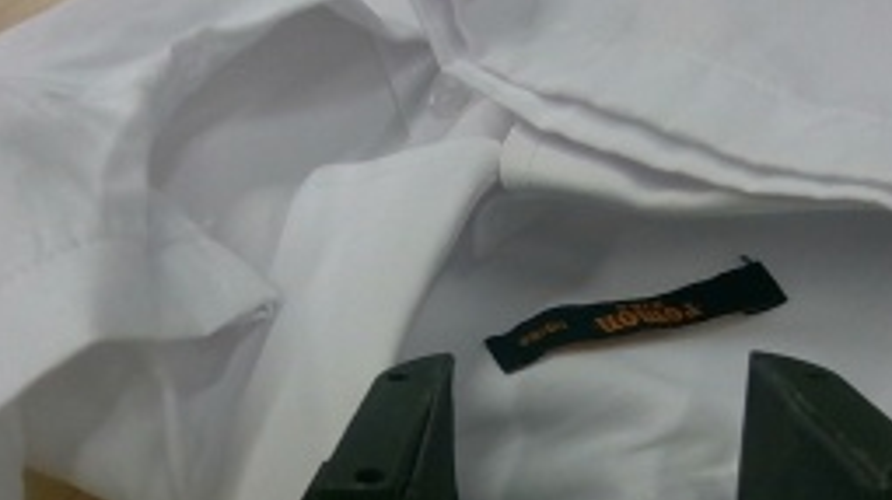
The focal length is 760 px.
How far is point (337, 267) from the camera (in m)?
0.119
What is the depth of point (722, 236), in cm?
13.2
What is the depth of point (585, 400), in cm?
10.8
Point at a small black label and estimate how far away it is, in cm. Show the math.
Position in the image: (743, 291)
Opposite edges: (492, 350), (774, 281)
Apparent size = √((774 - 492)² + (350 - 281)²) = 290 px
Real size ≈ 4.7 cm
Distance = focal length × real size / apparent size = 760 × 4.7 / 290 = 12.3 cm
